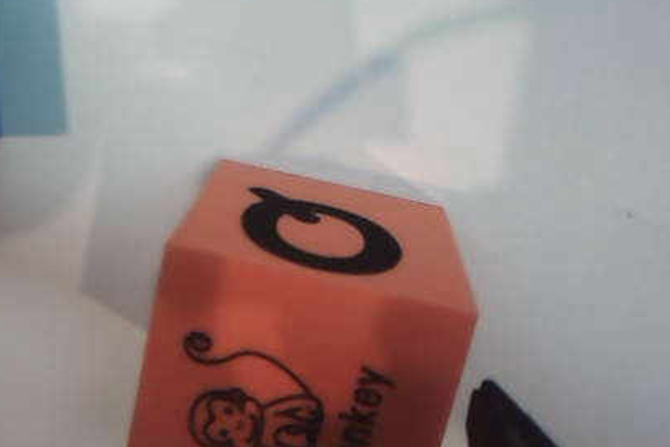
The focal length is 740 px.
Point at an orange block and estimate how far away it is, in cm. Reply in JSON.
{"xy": [299, 359], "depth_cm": 11.9}
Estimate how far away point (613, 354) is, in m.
0.166
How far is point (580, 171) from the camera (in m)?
0.158
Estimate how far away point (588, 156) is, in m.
0.157
